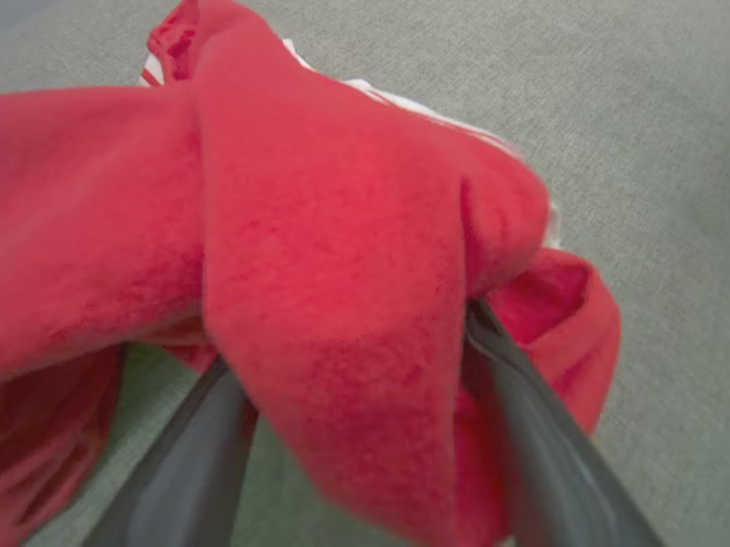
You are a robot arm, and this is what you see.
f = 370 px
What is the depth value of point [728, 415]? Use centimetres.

12.9

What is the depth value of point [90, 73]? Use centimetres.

16.6

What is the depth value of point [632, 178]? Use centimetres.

17.0

